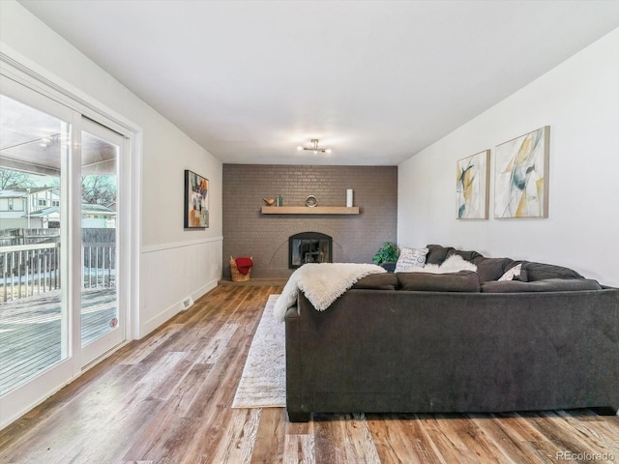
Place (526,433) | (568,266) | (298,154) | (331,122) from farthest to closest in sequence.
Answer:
(298,154), (331,122), (568,266), (526,433)

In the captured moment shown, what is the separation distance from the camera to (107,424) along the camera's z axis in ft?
5.46

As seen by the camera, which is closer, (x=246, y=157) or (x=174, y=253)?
(x=174, y=253)

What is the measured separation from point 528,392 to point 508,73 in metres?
2.36

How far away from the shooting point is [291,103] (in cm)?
296

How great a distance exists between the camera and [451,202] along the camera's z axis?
3.88 metres

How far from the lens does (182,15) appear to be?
173 cm

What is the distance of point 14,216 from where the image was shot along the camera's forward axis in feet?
5.75

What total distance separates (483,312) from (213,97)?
2.86 metres

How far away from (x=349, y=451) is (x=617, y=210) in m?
2.17

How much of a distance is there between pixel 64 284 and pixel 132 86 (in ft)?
5.89

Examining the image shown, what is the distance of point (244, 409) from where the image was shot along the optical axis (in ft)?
5.96

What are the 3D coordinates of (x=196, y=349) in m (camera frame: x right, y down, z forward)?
(-1.04, 1.08, 2.68)

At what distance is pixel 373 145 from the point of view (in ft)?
14.9

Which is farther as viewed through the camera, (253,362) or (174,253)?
(174,253)

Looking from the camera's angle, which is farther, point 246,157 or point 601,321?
point 246,157

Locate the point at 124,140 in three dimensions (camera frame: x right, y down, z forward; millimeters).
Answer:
(-1770, -873, 2775)

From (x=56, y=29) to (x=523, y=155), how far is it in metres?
3.64

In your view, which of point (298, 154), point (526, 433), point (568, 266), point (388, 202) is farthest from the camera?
point (388, 202)

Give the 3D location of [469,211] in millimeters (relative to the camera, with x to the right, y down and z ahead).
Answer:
(1850, -240, 3357)

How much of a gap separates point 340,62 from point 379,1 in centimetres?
63

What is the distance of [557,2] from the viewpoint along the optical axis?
5.29 ft

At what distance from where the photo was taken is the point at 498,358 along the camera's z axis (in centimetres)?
171
